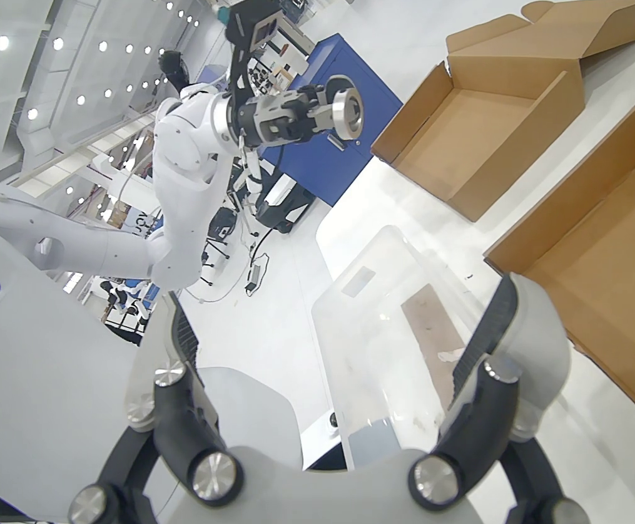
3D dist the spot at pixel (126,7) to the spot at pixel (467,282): 740.6 centimetres.
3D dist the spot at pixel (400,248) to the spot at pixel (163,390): 43.5 centimetres.
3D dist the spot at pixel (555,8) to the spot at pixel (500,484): 85.7 centimetres.
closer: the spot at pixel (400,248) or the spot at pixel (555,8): The spot at pixel (400,248).
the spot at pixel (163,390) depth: 7.8 centimetres.
